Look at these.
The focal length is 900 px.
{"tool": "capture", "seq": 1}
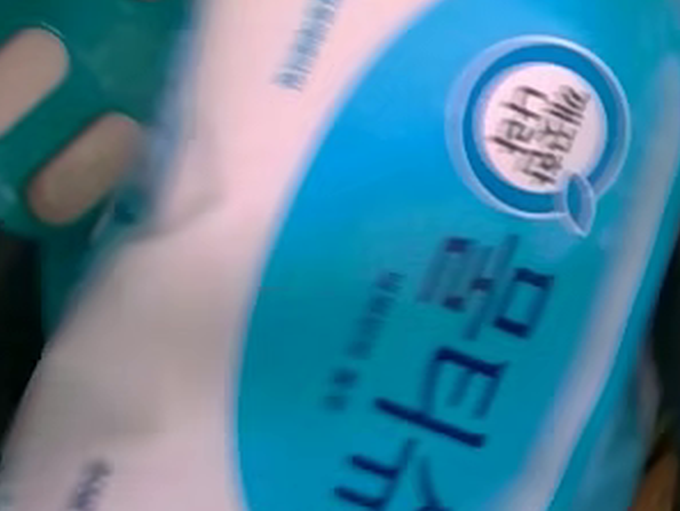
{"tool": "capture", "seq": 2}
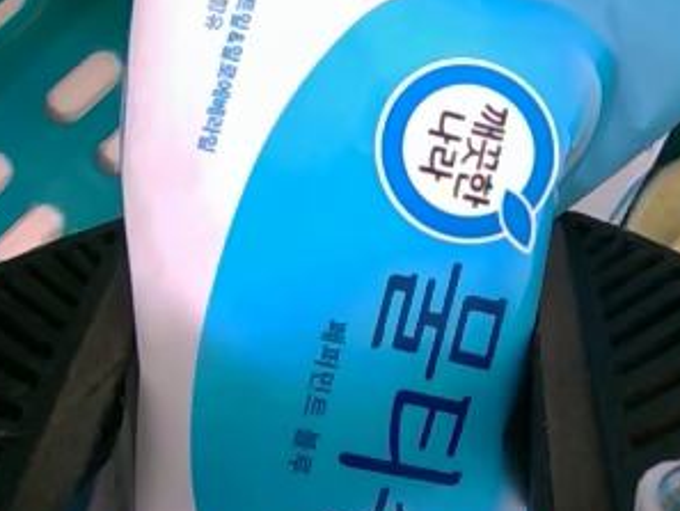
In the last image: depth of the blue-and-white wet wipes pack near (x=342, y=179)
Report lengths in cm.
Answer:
That's 10.5 cm.
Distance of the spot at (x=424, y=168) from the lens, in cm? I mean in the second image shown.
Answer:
About 10.5 cm from the camera.
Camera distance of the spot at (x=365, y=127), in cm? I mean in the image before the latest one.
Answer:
The spot at (x=365, y=127) sits about 9.6 cm away.
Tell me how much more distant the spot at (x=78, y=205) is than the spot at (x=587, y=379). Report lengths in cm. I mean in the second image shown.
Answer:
Looks like 14.3 cm.
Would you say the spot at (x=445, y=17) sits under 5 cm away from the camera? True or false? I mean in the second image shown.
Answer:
false
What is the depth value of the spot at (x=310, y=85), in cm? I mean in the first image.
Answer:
The camera is 9.6 cm from the spot at (x=310, y=85).
